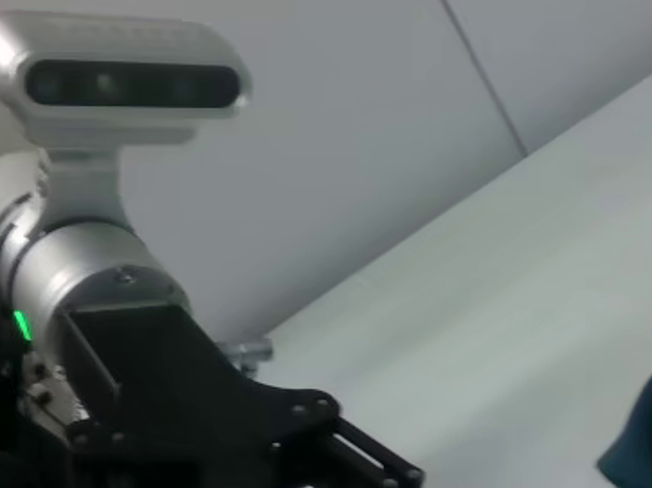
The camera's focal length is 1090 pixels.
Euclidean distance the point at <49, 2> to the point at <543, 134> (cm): 41.4
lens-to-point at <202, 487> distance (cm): 34.2
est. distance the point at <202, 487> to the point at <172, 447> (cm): 1.6
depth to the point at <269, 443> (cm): 35.0
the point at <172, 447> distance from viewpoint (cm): 33.8
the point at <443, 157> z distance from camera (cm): 92.6
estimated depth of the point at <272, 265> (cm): 92.1
